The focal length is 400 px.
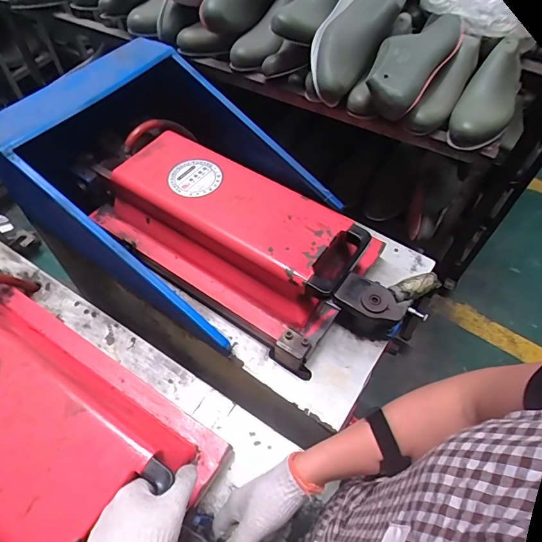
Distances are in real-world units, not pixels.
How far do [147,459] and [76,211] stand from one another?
0.396 m

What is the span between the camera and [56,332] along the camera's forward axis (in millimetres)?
656

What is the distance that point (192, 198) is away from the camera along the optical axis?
2.320 ft

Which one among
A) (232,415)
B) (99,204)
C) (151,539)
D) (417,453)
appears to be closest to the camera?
(151,539)

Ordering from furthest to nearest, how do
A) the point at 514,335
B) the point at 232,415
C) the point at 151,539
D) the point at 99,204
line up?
the point at 514,335 → the point at 99,204 → the point at 232,415 → the point at 151,539

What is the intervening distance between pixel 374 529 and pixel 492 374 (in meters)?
0.202

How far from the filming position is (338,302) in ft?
2.225

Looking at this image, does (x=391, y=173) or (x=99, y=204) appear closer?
(x=99, y=204)

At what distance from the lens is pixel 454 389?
452 millimetres

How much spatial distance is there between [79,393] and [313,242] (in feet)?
1.309

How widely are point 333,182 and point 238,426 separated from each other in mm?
630

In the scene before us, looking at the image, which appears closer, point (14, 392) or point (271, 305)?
point (14, 392)

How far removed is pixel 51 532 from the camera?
1.395 ft

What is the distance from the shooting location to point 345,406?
64.1 cm

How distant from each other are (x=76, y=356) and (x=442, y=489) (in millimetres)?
544

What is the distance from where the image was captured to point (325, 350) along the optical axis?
27.09 inches

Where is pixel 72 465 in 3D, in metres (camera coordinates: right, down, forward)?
(-0.228, 0.224, 0.464)

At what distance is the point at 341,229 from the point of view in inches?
26.65

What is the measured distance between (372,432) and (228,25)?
2.582ft

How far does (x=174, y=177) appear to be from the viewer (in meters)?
0.729

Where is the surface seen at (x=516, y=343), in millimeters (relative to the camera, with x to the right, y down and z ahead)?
(1017, 302, 1673)

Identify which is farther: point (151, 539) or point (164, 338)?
point (164, 338)

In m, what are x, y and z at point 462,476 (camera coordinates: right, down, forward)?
(0.142, 0.152, 0.299)
